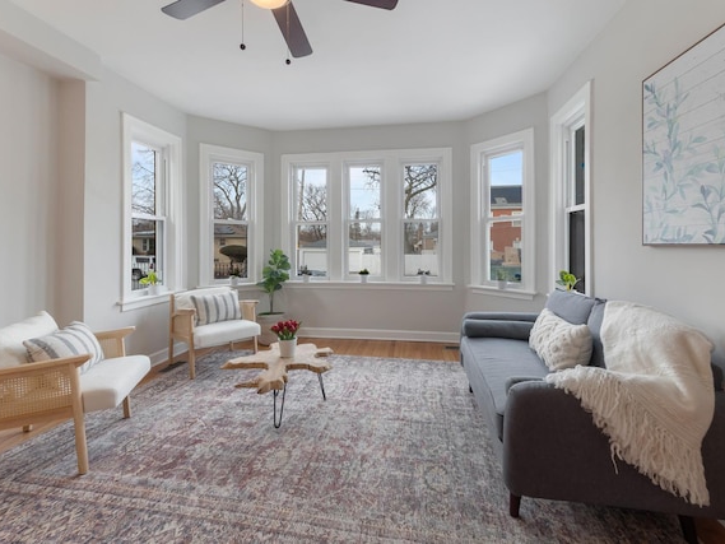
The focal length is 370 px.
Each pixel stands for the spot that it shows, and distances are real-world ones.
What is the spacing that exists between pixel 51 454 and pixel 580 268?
4.18 m

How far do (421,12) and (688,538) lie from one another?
3.18 metres

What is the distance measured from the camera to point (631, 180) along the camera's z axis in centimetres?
245

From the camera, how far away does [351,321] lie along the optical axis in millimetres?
5054

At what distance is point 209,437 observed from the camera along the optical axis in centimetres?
240

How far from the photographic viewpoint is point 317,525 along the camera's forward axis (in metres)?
1.63

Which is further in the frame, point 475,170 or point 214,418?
point 475,170

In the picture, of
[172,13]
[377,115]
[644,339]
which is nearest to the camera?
[644,339]

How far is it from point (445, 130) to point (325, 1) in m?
2.66

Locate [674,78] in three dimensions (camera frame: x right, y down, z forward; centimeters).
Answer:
(164, -102, 196)

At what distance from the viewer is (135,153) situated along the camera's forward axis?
3.92 meters

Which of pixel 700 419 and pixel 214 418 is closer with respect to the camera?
pixel 700 419

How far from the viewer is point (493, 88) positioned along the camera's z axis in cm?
376

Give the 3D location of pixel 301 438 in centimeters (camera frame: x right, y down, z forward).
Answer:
(-39, 107, 238)

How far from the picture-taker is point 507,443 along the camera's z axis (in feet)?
5.22

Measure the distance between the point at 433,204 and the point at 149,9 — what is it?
3.48 metres

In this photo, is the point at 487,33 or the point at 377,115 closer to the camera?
the point at 487,33

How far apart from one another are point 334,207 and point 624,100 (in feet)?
11.0

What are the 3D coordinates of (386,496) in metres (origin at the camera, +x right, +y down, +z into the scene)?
(0.12, 1.10, 1.83)

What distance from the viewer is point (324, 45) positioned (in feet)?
9.73

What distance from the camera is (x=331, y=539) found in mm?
1554

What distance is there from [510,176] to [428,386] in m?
2.62

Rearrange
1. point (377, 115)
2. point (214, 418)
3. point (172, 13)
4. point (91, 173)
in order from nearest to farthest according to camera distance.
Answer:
point (172, 13)
point (214, 418)
point (91, 173)
point (377, 115)
